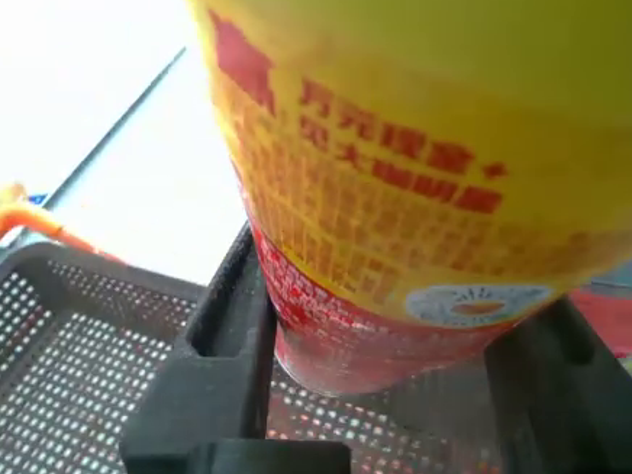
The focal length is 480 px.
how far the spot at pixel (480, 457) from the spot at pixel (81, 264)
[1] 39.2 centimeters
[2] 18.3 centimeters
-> 1
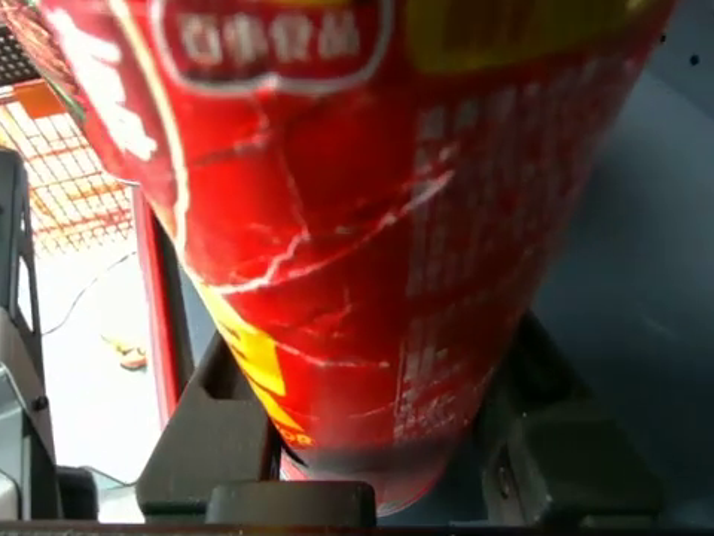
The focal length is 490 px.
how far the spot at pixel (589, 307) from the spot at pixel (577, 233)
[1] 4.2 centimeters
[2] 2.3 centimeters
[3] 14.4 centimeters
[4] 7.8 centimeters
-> 1
